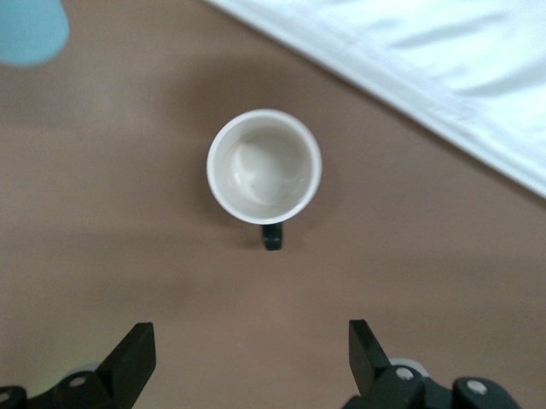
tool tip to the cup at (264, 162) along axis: 17.3cm
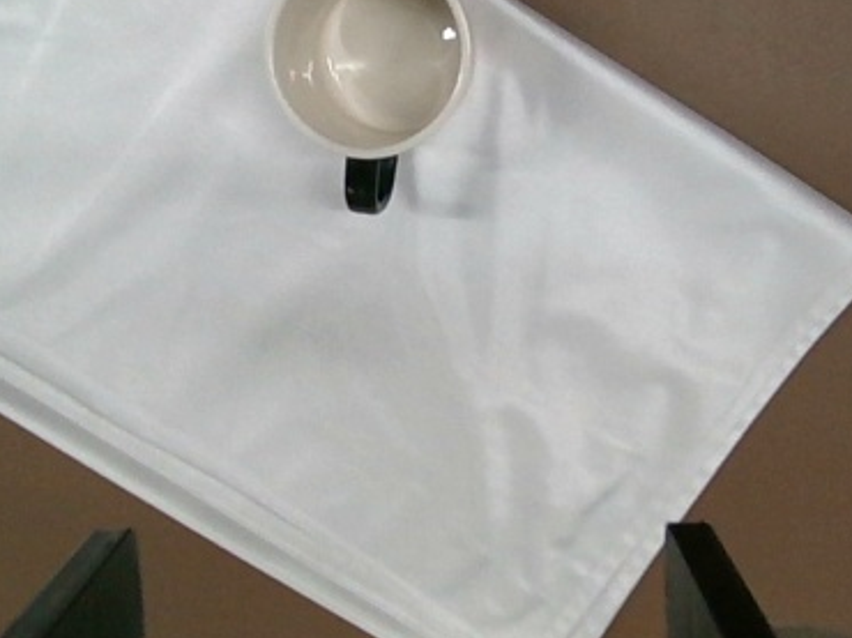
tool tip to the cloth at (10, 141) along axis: 35.5cm
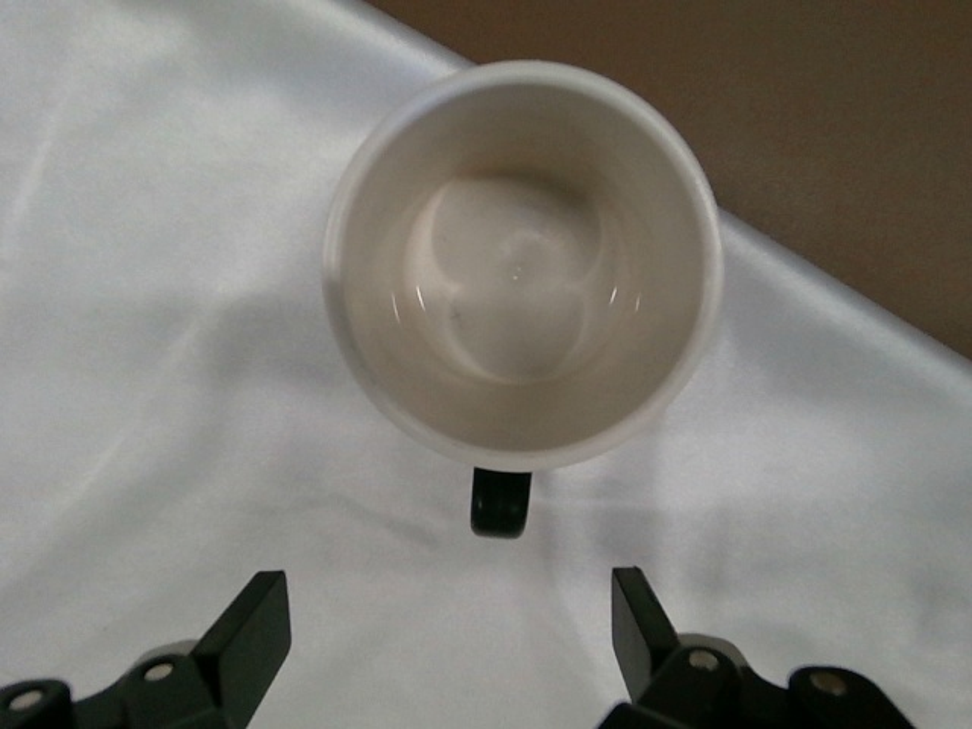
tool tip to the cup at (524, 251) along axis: 6.3cm
